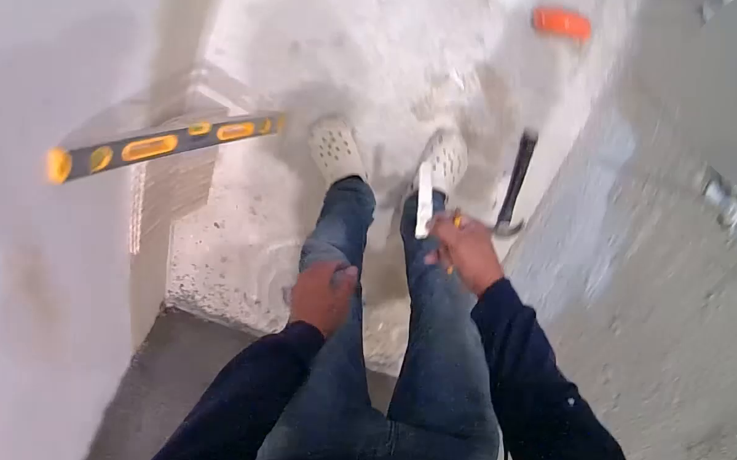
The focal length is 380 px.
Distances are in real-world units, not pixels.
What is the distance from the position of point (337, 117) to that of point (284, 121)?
0.495 feet

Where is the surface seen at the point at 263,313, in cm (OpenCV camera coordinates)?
(-36.8, 30.0, 129.1)

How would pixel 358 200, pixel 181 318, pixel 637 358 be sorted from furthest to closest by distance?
1. pixel 181 318
2. pixel 358 200
3. pixel 637 358

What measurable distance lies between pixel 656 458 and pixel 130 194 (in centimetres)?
110.6

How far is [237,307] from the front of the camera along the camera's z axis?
4.214ft

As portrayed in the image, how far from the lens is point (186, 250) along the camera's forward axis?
1.158 metres

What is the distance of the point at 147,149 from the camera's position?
1.803 feet

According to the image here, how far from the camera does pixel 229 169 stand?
1012 millimetres

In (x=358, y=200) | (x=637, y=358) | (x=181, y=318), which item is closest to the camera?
(x=637, y=358)

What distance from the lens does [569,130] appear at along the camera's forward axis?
902 mm

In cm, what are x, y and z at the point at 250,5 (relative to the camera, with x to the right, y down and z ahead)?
(-28.0, -53.5, 76.5)

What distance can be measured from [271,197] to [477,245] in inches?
28.79

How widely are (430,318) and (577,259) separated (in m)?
0.435

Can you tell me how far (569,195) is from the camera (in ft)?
2.955

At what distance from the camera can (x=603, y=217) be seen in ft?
2.482

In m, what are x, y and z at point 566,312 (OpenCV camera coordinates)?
(0.461, 0.197, 0.790)

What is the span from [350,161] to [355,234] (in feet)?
0.769

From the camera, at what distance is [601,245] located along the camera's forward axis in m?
0.739

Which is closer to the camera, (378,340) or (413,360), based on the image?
(413,360)

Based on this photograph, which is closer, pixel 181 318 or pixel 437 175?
pixel 437 175

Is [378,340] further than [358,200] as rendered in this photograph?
Yes

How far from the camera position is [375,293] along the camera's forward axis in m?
1.284

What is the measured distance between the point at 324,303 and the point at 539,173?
737mm
